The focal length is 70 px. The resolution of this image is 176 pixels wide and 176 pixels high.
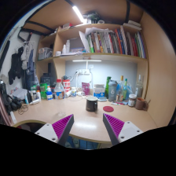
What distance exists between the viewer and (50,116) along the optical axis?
0.40 m

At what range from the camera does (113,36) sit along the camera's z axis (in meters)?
0.50

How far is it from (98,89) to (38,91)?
0.67 metres

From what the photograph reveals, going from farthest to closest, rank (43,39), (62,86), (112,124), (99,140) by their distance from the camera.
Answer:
(43,39) → (62,86) → (99,140) → (112,124)

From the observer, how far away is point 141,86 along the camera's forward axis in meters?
0.56

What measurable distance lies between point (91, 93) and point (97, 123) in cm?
55.1

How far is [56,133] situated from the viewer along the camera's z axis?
7.1 centimetres

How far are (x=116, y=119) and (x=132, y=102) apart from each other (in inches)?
23.19

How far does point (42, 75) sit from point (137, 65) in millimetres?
1403

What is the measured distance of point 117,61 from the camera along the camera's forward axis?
867 mm

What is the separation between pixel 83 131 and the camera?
310 millimetres

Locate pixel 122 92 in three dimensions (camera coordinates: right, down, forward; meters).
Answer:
(0.354, 0.056, 0.639)

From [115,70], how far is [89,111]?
0.69 metres

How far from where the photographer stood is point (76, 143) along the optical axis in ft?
2.53

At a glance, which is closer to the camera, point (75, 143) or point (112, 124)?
point (112, 124)

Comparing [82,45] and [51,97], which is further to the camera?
[82,45]

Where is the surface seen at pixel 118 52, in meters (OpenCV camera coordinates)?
(0.281, -0.333, 0.539)

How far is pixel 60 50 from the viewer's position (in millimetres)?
755

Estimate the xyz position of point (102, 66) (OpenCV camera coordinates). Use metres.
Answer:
(0.202, -0.303, 0.935)

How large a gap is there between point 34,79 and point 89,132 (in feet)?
3.11

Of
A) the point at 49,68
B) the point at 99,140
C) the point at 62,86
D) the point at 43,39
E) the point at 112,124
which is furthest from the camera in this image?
the point at 49,68

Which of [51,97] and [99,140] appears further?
[51,97]

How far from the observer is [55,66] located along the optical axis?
2.410 feet
